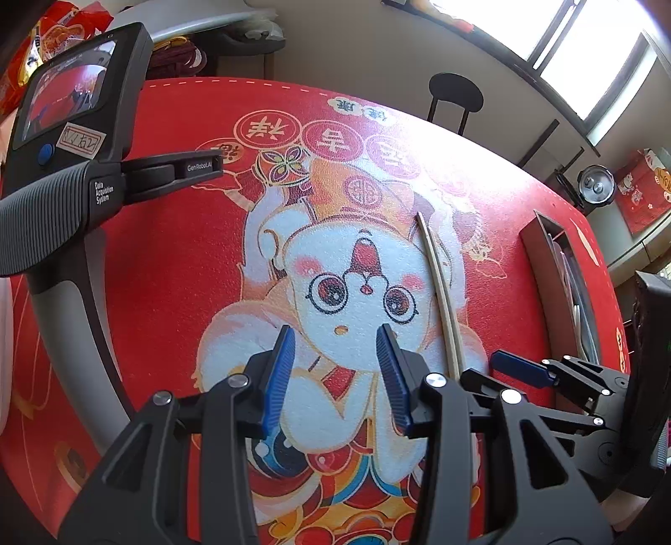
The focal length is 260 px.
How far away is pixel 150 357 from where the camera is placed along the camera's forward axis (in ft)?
0.407

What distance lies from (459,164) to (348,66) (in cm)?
83.7

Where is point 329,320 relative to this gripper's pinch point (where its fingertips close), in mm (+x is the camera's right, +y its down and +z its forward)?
(-3, -1, 38)

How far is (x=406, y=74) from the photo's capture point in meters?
0.821

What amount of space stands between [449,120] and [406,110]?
0.725ft

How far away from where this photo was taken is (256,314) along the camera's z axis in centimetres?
15.7

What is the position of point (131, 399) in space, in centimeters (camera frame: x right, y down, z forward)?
(-12.6, 8.1, 10.7)

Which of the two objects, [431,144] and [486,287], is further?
[431,144]

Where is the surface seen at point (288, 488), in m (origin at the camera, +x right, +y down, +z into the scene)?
(-0.028, 0.130, 0.110)

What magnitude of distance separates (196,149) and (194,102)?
11.4cm

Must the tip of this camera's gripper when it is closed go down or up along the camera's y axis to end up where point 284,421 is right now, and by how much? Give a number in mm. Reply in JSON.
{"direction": "down", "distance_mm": 54}

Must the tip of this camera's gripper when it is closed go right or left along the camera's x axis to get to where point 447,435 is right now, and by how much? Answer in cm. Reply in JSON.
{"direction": "right", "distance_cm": 3.0}

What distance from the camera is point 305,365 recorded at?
15.0 centimetres

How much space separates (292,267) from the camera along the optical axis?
17.9 cm

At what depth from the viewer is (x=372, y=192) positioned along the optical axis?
0.236 m

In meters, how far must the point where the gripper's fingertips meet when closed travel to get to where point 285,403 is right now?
0.053

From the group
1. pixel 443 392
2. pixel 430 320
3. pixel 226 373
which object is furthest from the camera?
pixel 430 320

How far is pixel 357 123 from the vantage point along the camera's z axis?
11.61 inches

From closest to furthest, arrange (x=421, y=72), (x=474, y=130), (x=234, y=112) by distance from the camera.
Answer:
(x=234, y=112), (x=421, y=72), (x=474, y=130)

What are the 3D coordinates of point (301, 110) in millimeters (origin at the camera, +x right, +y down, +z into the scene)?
(-42, -201, 281)

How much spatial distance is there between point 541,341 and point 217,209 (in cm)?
34.6

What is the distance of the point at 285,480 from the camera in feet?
0.369

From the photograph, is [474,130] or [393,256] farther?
[474,130]

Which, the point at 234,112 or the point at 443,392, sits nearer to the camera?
the point at 443,392

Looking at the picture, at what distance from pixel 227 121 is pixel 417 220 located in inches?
9.23

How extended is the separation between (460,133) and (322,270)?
36.96 inches

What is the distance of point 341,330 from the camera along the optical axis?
0.167 meters
